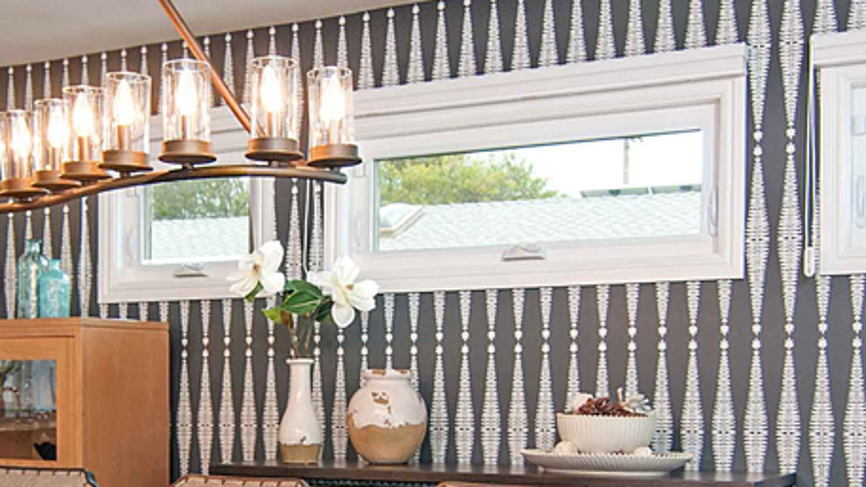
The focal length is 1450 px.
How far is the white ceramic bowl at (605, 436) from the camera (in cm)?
381.6
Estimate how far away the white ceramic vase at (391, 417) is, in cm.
417.6
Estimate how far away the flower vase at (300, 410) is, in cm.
442.6
